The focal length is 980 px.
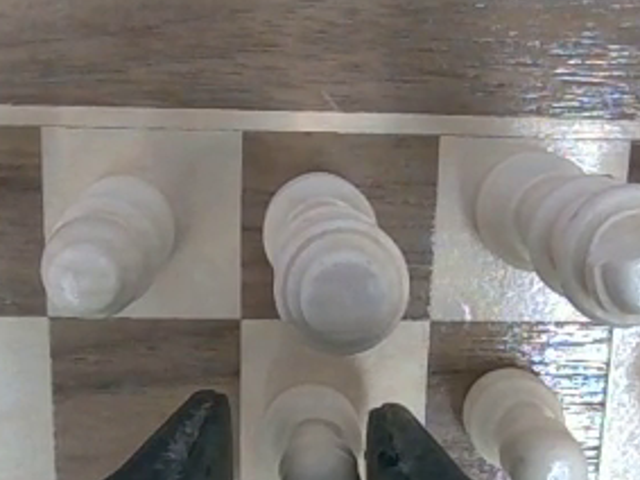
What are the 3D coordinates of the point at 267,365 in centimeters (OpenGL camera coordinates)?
(-0.8, -2.1, -15.8)

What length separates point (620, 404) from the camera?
0.537 ft

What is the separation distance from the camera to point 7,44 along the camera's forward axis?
0.147m

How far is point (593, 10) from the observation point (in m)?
0.152

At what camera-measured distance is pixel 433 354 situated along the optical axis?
16.0cm

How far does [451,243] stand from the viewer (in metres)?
0.157

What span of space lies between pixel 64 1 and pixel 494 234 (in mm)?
74

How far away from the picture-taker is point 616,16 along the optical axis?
153mm

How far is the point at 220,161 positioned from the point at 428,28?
38 millimetres

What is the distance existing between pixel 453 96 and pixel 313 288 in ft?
0.186

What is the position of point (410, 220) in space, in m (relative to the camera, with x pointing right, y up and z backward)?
(0.014, 0.003, -0.156)

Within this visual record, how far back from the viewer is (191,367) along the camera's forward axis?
0.517 feet

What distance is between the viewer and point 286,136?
0.152 metres

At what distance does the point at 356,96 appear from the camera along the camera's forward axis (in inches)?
5.99

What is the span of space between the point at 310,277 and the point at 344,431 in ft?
0.180

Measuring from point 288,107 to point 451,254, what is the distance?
0.114ft

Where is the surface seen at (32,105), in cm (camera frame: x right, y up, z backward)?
(-4.3, 2.0, -14.9)

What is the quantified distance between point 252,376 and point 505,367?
4.2 cm
